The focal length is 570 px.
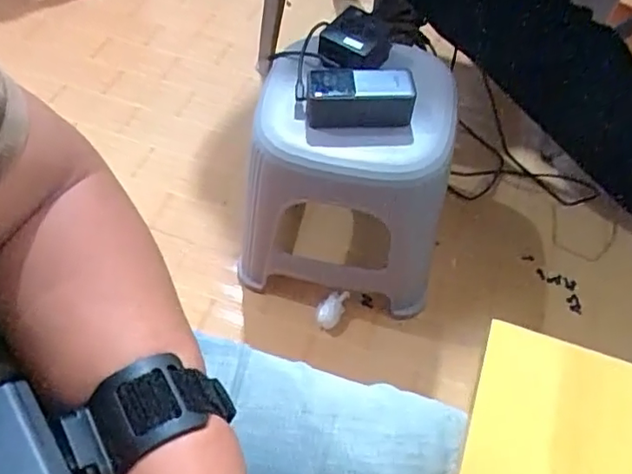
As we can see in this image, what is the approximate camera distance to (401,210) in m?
0.765

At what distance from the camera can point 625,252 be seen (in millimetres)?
926

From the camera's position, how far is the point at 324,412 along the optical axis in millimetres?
369

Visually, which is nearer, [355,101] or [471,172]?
[355,101]

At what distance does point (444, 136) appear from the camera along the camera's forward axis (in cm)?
72.5

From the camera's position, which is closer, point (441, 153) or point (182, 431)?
point (182, 431)

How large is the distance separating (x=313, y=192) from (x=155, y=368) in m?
0.545

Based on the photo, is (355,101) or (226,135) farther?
(226,135)

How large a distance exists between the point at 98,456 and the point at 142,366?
0.121 feet

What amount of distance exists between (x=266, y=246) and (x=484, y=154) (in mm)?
475

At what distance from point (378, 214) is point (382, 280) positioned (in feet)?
0.437

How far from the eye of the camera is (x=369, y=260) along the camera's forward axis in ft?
2.743

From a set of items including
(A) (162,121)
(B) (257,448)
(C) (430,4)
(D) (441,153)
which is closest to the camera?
(B) (257,448)

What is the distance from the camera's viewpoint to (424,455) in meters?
0.358

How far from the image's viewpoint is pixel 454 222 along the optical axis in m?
1.006

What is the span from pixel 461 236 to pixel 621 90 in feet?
1.140

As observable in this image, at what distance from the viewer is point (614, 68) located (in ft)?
2.949

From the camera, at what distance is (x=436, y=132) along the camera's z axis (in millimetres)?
726

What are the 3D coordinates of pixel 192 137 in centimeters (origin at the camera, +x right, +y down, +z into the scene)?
(-26.9, -21.6, 124.3)

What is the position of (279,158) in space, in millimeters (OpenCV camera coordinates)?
(-47, -103, 745)

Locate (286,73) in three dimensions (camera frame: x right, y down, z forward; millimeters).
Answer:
(-46, -250, 870)

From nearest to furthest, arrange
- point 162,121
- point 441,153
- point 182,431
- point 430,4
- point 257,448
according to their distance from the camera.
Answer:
point 182,431 → point 257,448 → point 441,153 → point 430,4 → point 162,121
